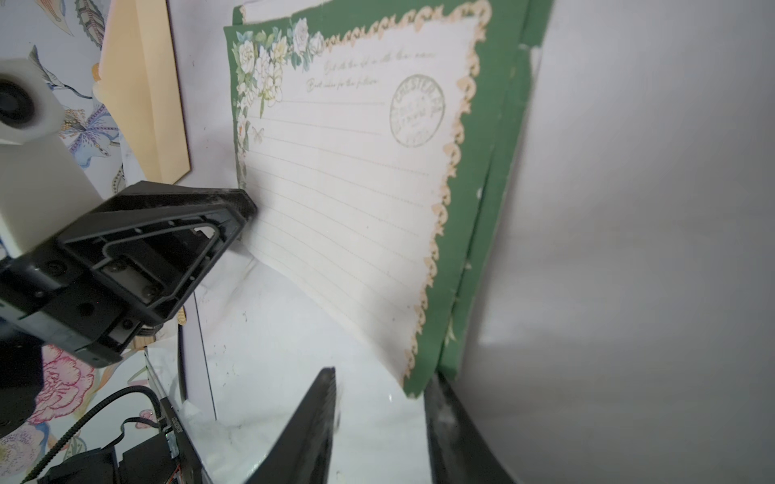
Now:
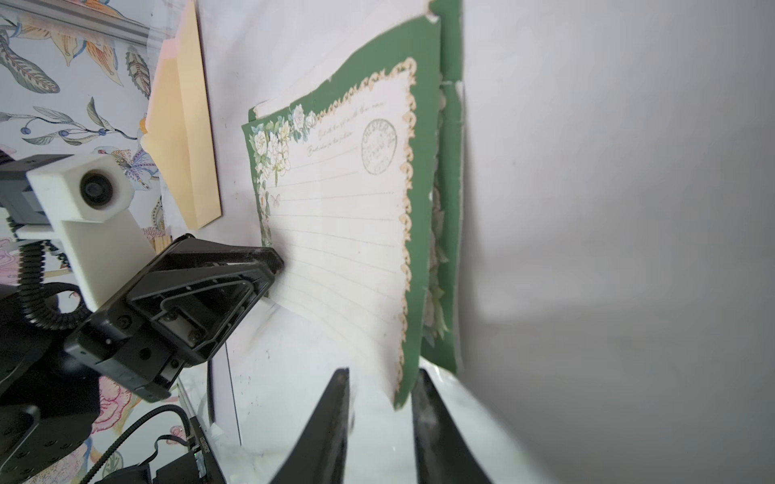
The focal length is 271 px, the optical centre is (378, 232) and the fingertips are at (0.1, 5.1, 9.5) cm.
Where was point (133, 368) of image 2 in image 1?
[69, 325]
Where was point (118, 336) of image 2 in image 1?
[48, 285]
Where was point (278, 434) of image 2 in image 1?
[257, 402]
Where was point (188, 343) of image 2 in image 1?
[141, 299]
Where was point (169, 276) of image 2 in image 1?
[113, 217]
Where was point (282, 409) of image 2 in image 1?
[262, 374]
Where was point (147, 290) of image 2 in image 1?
[84, 232]
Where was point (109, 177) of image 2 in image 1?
[29, 90]
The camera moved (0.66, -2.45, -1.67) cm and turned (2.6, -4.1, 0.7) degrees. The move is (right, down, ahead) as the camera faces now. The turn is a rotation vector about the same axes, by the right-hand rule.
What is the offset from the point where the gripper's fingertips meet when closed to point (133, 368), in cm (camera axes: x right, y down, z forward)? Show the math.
Same point in image 1: (69, 325)
Lens distortion: small, but non-square pixels can throw off triangulation
Depth by eye ≈ 15.9 cm
Right of the camera ≈ -14.4 cm
Down from the camera ≈ 7.5 cm
Offset = (right, down, depth) - fingertips = (-14.4, 7.5, 15.9) - (0.1, 5.1, 9.5) = (-14.5, 2.4, 6.4) cm
Between the fingers? no
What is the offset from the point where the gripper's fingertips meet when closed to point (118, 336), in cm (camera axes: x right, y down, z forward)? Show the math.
Same point in image 1: (48, 285)
Lens distortion: small, but non-square pixels can throw off triangulation
Depth by eye ≈ 15.6 cm
Right of the camera ≈ -15.0 cm
Down from the camera ≈ 5.6 cm
Offset = (right, down, depth) - fingertips = (-15.0, 5.6, 15.6) - (0.1, 5.1, 9.5) = (-15.1, 0.5, 6.1) cm
Between the fingers? no
